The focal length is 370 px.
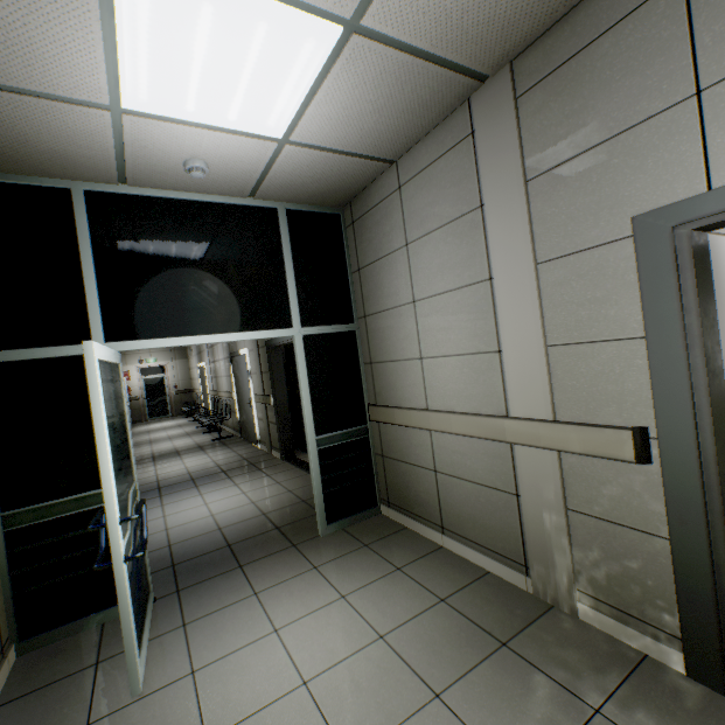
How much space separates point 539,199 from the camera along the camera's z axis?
7.00ft

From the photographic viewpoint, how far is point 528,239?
220 centimetres

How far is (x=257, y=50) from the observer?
1.86 metres

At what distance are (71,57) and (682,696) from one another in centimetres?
409

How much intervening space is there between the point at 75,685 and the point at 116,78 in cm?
342

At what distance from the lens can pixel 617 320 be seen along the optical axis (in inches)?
73.8

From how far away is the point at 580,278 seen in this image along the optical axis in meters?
2.00

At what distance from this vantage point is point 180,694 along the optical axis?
206cm

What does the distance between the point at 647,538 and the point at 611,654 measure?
0.65m

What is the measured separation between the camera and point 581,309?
201 cm

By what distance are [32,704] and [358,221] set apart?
13.6 feet

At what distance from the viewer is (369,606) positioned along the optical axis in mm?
2570

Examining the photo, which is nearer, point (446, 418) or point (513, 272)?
point (513, 272)

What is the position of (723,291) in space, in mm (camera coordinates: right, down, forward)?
(1951, -386, 2013)

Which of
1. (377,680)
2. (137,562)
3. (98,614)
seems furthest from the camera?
(98,614)

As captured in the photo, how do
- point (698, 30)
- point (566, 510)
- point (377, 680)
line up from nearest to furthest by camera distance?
point (698, 30), point (377, 680), point (566, 510)

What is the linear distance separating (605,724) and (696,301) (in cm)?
186

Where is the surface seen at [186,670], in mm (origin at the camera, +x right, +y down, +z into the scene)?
(-1039, 1817, 2220)

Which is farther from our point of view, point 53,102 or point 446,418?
point 446,418

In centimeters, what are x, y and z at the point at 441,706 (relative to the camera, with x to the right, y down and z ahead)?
(38, 164, 180)

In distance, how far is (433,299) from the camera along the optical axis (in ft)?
9.75

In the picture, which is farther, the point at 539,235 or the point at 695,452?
the point at 539,235

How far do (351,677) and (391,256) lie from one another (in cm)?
299
